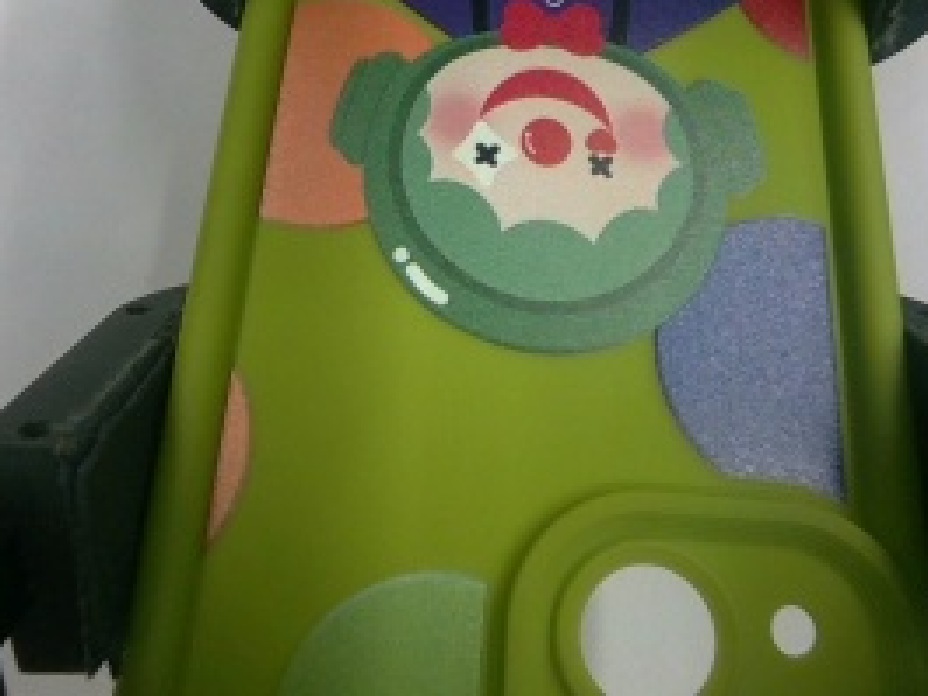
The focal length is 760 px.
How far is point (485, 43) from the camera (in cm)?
8.1
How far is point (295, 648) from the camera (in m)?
0.06
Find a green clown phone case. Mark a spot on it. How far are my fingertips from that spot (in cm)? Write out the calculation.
Where the fingertips would meet: at (520, 319), depth ~ 11.2 cm
Green clown phone case: at (537, 470), depth ~ 6.7 cm
Forward = object depth - fingertip depth = 6.7 - 11.2 = -4.5 cm
Right of the fingertips ~ -0.3 cm
Down from the fingertips ~ 1.1 cm
Distance = sqrt(forward**2 + right**2 + down**2) = sqrt((-4.5)**2 + (-0.3)**2 + 1.1**2) = 4.6 cm
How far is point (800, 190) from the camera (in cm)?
7.7
